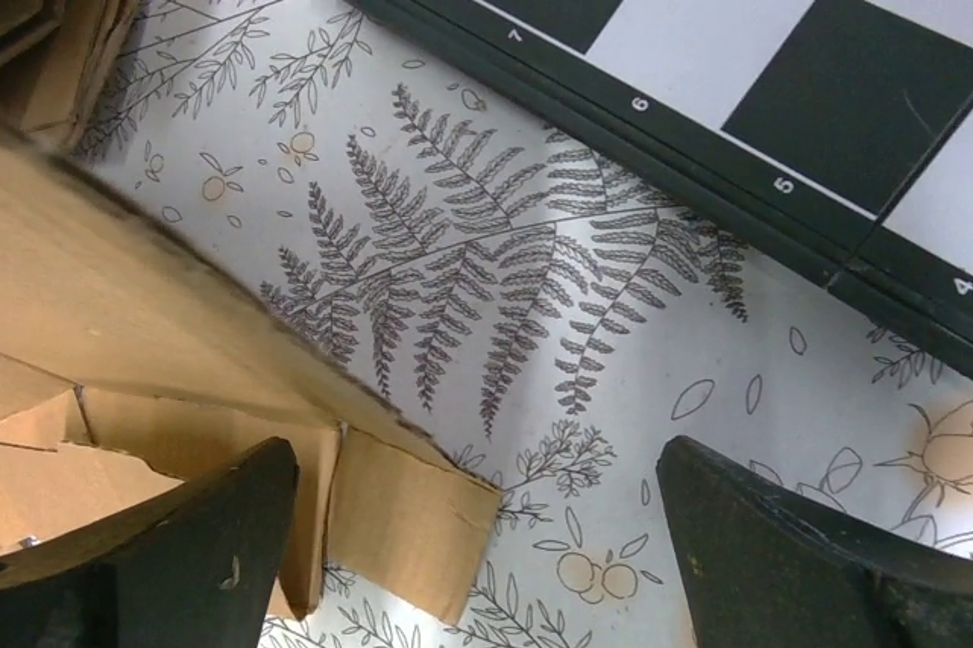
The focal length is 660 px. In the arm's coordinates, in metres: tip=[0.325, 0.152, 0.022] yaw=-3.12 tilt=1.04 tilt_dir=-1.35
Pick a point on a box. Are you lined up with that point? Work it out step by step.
Box: pixel (59, 360)
Where the gripper would land, going straight down: (500, 452)
Offset right in the picture ≈ -0.109 m
Offset up in the picture ≈ 0.024 m
Picture right, in the arm's axes = (cos(yaw), sin(yaw)) = (cos(-3.12), sin(-3.12)) = (-1.000, -0.022)
Picture up, in the arm's axes = (-sin(yaw), cos(yaw)) = (0.022, -1.000)
Move = offset right × picture right + offset up × picture up = -0.109 × (-1.000, -0.022) + 0.024 × (0.022, -1.000) = (0.110, -0.022) m
Target = tip + move = (0.325, 0.152) + (0.110, -0.022) = (0.435, 0.130) m
Length of the move = √(0.110² + (-0.022)²) = 0.112 m
Lined up (within 0.02 m)? 0.112 ≥ 0.02, so no
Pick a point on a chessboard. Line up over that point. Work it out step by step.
Chessboard: pixel (887, 129)
Where the gripper would land, going straight down: (500, 452)
Offset right in the picture ≈ 0.085 m
Offset up in the picture ≈ 0.061 m
Picture right, in the arm's axes = (cos(yaw), sin(yaw)) = (cos(-3.12), sin(-3.12)) = (-1.000, -0.022)
Picture up, in the arm's axes = (-sin(yaw), cos(yaw)) = (0.022, -1.000)
Move = offset right × picture right + offset up × picture up = 0.085 × (-1.000, -0.022) + 0.061 × (0.022, -1.000) = (-0.084, -0.063) m
Target = tip + move = (0.325, 0.152) + (-0.084, -0.063) = (0.241, 0.089) m
Length of the move = √((-0.084)² + (-0.063)²) = 0.105 m
Already lined up (within 0.02 m)? 0.105 ≥ 0.02, so no
